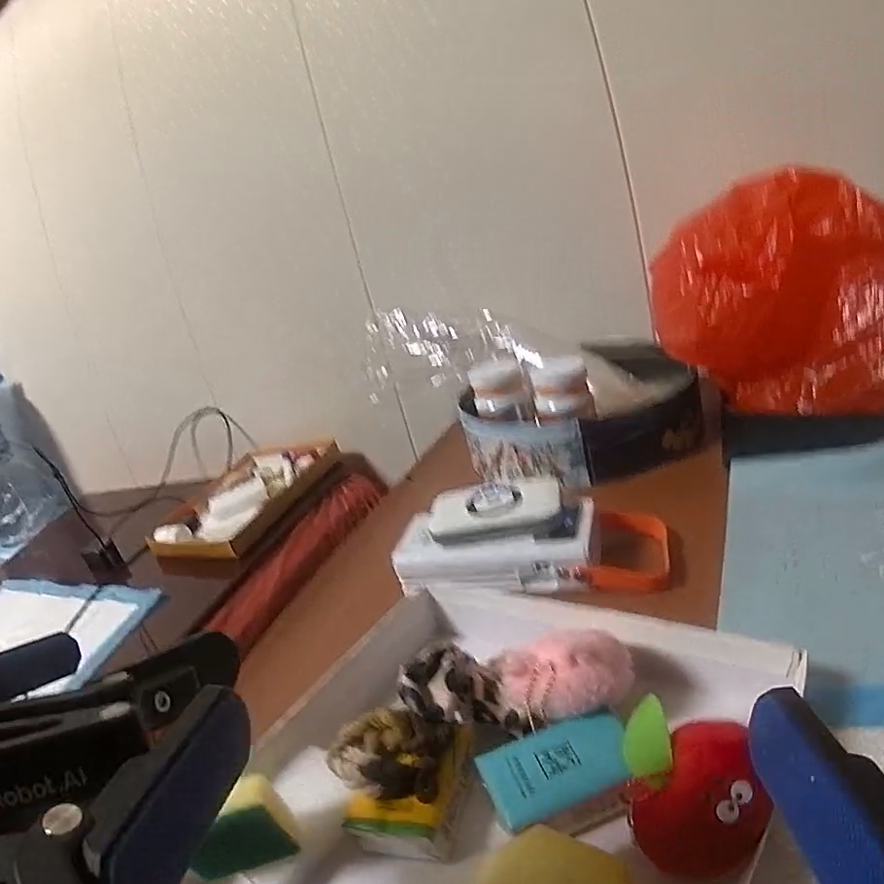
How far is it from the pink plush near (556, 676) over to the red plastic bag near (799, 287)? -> About 384 millimetres apart.
